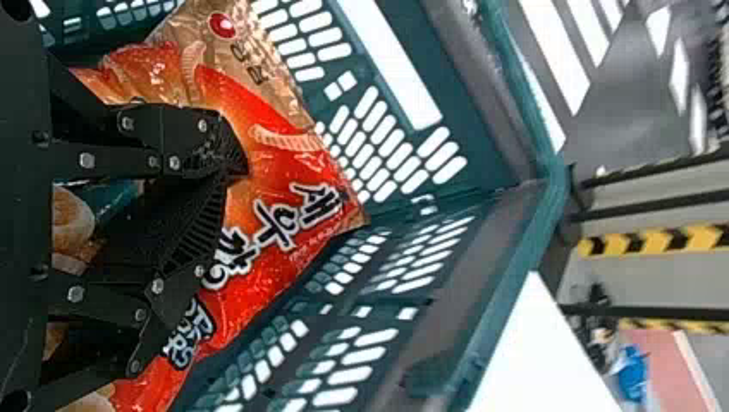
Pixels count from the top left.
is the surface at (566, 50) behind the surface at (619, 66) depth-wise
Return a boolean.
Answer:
false
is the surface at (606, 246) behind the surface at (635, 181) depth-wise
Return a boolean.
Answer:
false
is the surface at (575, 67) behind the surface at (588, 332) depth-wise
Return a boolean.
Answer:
true
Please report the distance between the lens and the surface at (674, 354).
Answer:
About 270 cm.
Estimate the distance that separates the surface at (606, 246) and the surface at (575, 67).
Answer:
About 149 cm apart.
